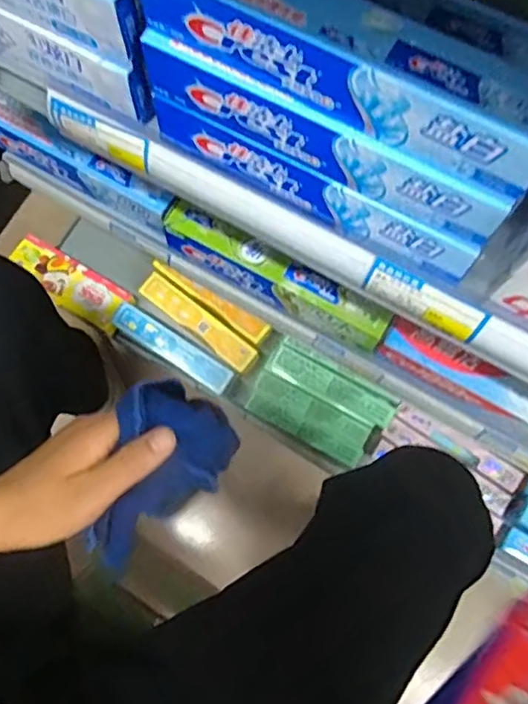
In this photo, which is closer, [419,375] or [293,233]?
[293,233]

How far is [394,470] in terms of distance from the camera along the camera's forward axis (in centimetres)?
51.0

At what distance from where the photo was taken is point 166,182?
39.4 cm

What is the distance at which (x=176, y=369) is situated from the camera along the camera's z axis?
717mm

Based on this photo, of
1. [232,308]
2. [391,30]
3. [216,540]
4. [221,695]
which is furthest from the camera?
[216,540]

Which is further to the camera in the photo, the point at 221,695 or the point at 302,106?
the point at 221,695

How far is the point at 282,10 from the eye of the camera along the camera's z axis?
0.818ft

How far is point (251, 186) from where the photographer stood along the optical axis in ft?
1.172

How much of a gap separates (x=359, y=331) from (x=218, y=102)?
0.841 ft

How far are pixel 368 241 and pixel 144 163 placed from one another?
15.7 cm

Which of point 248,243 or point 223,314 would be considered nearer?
point 248,243

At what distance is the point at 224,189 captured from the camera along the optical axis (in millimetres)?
372

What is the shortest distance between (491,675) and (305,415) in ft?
1.444

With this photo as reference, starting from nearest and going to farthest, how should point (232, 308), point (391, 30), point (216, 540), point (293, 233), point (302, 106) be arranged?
1. point (391, 30)
2. point (302, 106)
3. point (293, 233)
4. point (232, 308)
5. point (216, 540)

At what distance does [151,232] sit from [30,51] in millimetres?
236

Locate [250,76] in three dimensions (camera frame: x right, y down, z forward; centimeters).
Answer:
(-0.6, -13.4, 28.4)

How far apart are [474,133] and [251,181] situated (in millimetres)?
145

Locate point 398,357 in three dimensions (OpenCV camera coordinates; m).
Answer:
(0.113, 0.004, 0.510)

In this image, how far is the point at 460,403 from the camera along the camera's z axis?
51.5 cm

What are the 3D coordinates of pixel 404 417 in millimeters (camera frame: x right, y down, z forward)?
(165, 76, 710)

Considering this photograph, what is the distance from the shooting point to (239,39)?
0.267 m

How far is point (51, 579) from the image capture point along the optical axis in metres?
0.544

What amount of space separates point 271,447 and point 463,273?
609 mm
